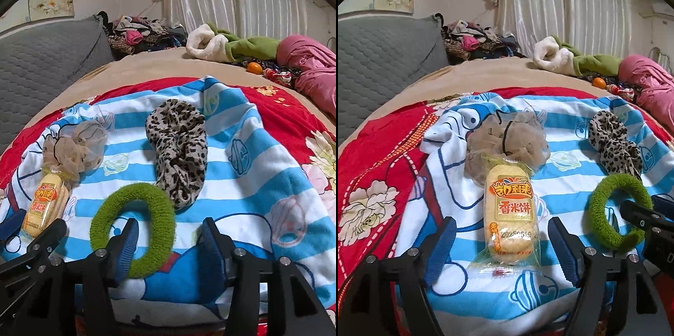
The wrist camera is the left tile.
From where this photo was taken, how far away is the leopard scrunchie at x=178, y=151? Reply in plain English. It's 14.4 cm away.
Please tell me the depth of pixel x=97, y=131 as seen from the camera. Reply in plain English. 19.5 cm or so.
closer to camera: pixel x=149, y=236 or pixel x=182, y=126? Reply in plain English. pixel x=149, y=236
